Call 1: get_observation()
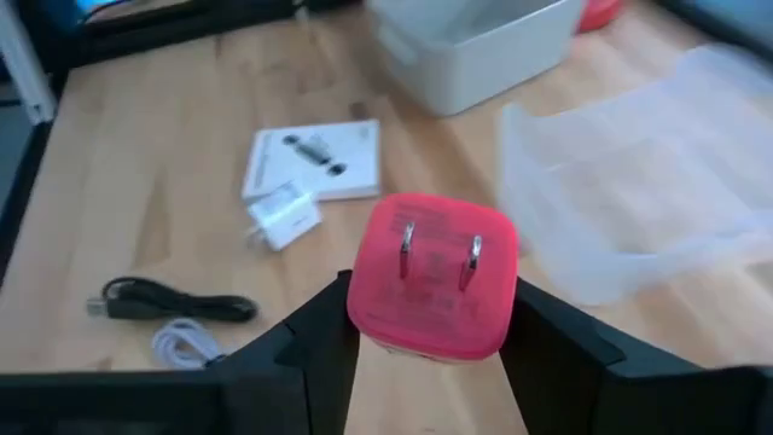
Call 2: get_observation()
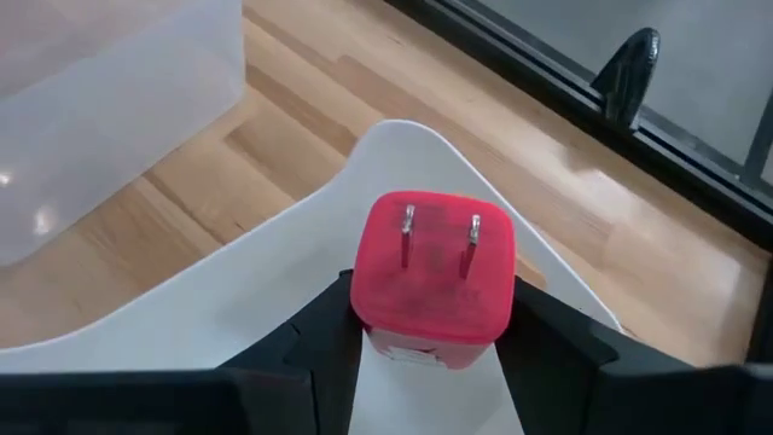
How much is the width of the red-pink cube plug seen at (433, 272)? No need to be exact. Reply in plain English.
The width across the red-pink cube plug seen at (433, 272) works out to 3 centimeters.
